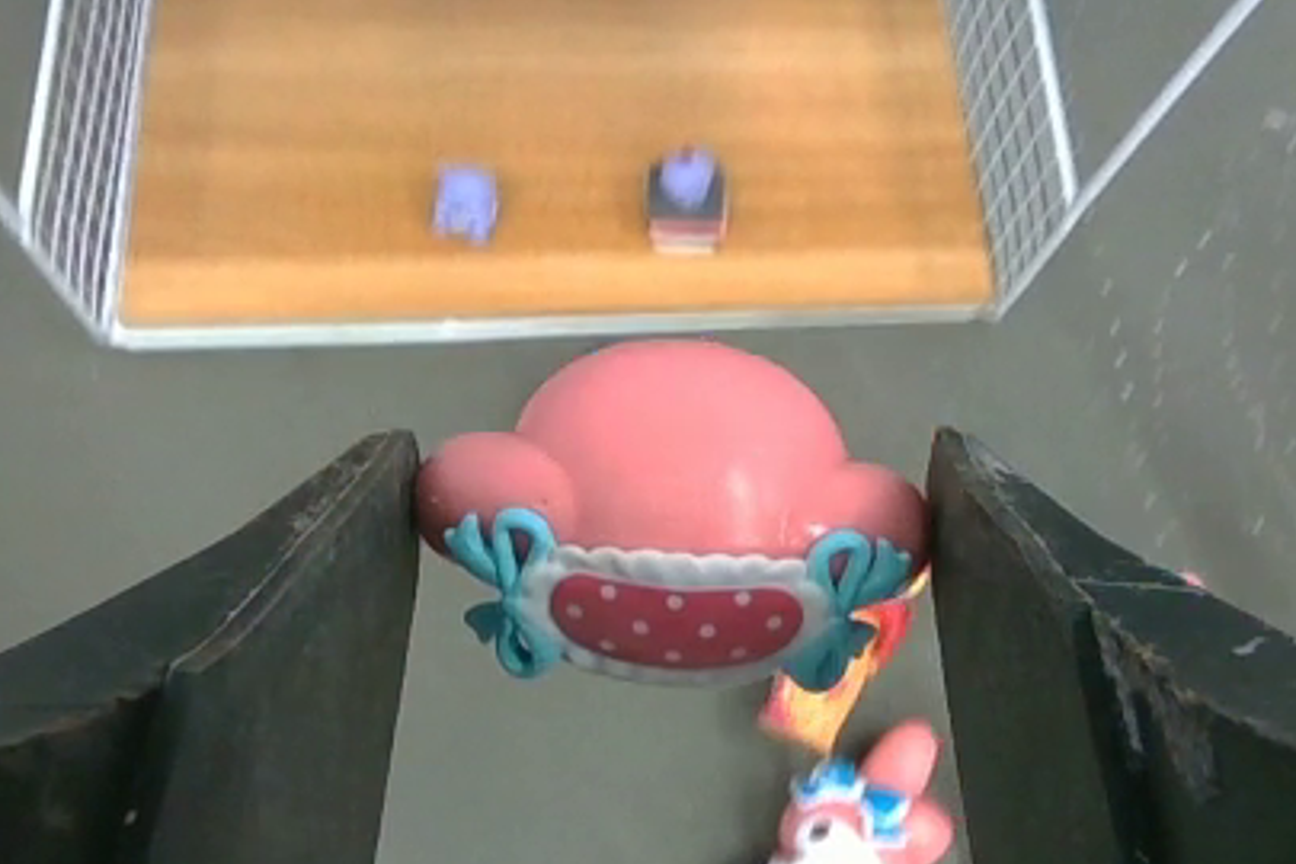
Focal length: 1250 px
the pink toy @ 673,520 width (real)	4 centimeters
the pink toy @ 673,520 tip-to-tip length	6 centimeters
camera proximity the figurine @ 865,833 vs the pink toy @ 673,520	the pink toy
